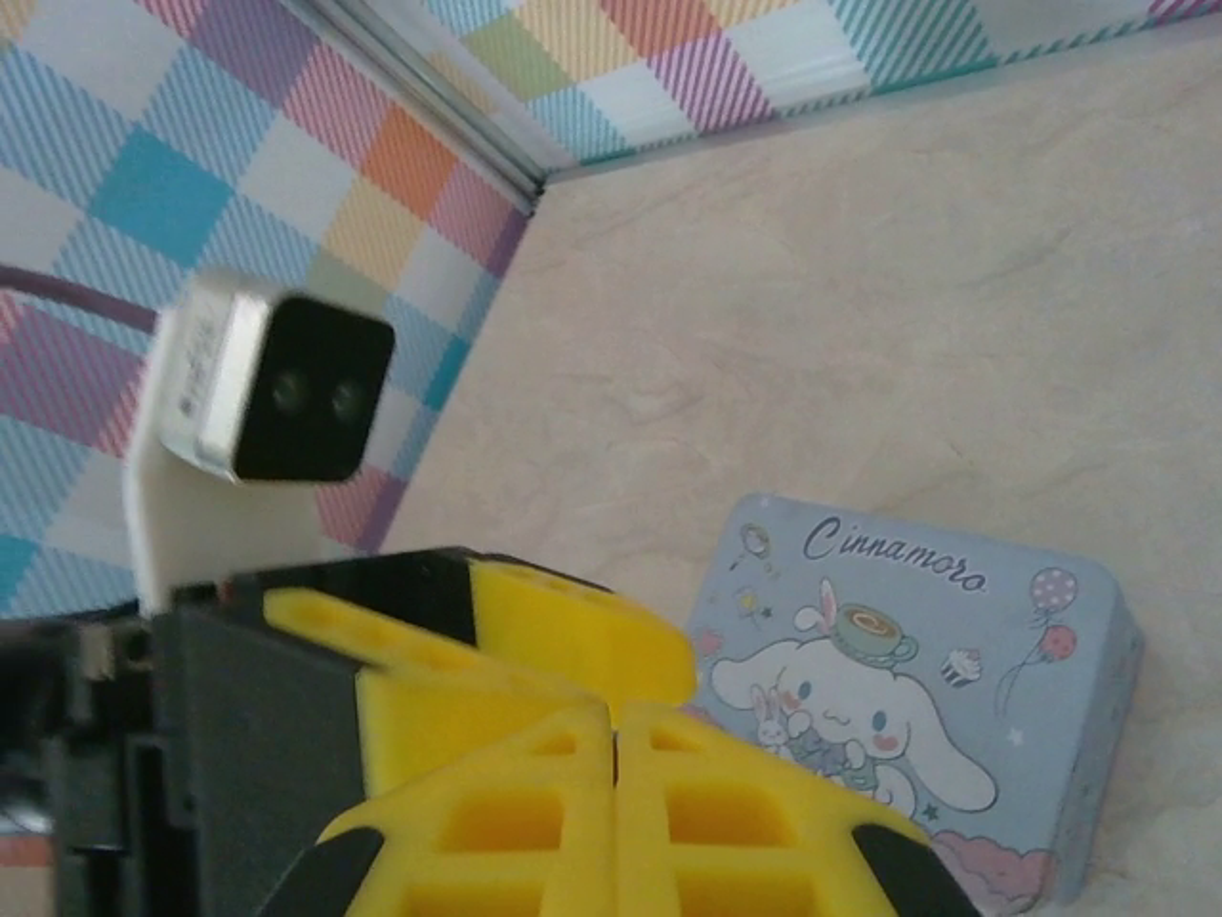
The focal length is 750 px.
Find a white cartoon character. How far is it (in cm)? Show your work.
Pixel: (837, 688)
Opposite edges: (782, 642), (996, 795)
Size in pixels = √((996 - 782)² + (795 - 642)²) = 263 px
Actual size ≈ 10.1 cm
Distance from the camera = focal length · actual size / size in pixels = 750 · 10.1 / 263 = 28.8 cm
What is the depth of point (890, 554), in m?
0.323
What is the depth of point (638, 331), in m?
0.618
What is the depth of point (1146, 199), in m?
0.390
